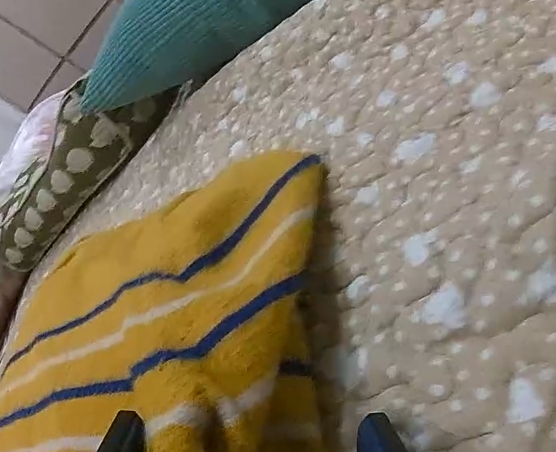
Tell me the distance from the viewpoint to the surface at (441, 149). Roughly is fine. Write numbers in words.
Seventeen centimetres
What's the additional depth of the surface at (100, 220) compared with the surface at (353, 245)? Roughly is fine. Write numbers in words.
Thirty-three centimetres
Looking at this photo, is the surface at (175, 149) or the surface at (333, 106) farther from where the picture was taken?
The surface at (175, 149)
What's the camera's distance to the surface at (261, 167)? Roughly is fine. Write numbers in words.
Twenty-two centimetres
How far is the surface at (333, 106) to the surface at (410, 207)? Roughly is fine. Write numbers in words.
Eleven centimetres
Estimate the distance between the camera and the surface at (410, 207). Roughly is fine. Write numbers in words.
Seventeen centimetres
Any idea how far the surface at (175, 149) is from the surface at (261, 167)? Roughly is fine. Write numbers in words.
Twenty-two centimetres
